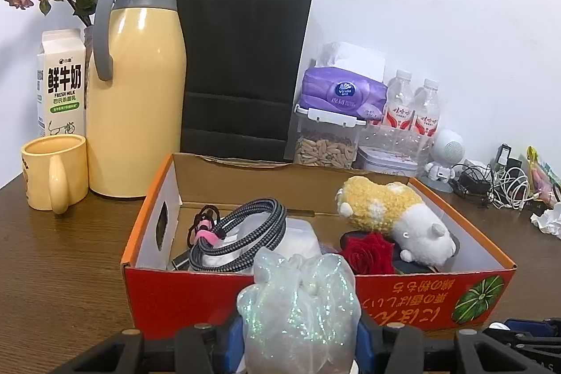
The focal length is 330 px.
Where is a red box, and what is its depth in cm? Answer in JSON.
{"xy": [414, 297], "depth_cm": 24.0}
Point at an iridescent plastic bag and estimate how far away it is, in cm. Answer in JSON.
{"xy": [299, 315], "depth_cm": 12.2}
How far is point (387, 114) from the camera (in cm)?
60.5
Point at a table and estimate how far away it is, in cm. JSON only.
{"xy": [37, 289], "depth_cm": 22.4}
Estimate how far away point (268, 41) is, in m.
0.454
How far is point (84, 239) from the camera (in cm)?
30.1
